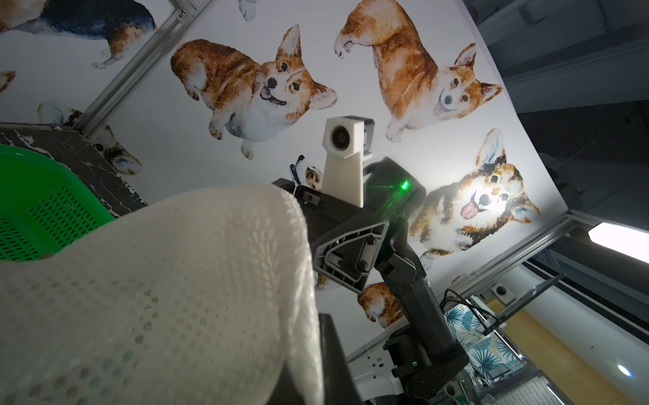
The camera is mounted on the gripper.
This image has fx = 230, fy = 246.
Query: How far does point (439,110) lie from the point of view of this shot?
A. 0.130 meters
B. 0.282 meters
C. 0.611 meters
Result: C
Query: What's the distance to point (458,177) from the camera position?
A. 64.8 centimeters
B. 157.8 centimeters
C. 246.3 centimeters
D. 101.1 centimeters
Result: A
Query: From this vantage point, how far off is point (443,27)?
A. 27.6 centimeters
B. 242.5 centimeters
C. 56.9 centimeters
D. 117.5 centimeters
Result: C
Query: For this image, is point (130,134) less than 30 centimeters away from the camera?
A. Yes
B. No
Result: B
